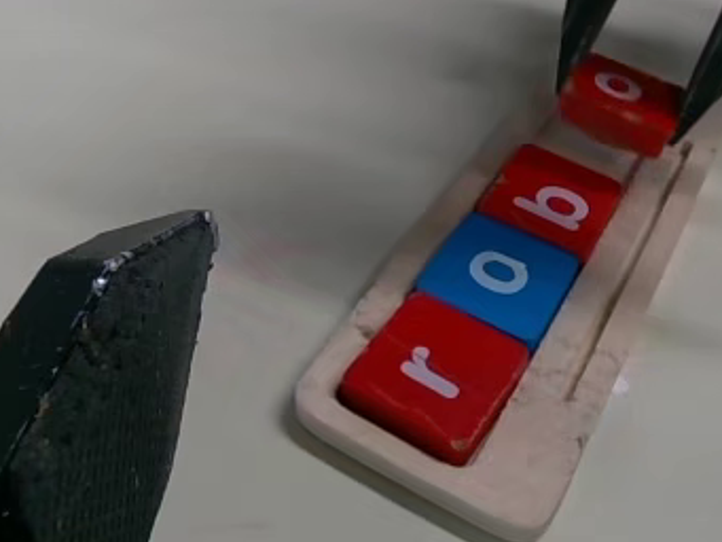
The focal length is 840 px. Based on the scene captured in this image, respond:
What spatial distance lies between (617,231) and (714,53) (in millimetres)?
53

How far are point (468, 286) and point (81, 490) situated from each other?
135mm

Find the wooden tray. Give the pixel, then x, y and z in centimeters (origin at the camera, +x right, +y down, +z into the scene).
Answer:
[583,422], at (4.8, 3.2, 17.9)

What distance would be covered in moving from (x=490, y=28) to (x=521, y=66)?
25 mm

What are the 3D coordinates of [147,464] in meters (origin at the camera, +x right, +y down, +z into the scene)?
(-0.020, 0.018, 0.083)

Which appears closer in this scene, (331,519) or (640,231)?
(331,519)

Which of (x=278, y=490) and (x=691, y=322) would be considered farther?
(x=691, y=322)

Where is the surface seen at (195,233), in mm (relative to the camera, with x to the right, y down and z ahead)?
(-19, -4, 96)

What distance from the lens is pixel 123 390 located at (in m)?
0.077

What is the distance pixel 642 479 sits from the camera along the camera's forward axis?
0.174 m

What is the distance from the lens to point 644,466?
17.6cm

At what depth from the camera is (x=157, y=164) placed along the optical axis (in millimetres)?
231

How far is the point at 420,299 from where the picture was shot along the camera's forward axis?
0.193m

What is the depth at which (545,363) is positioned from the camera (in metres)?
0.187

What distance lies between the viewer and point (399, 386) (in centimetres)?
17.7

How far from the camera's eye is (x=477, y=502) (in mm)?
166

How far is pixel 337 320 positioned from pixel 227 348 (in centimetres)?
2.6

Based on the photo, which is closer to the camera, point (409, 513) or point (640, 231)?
point (409, 513)
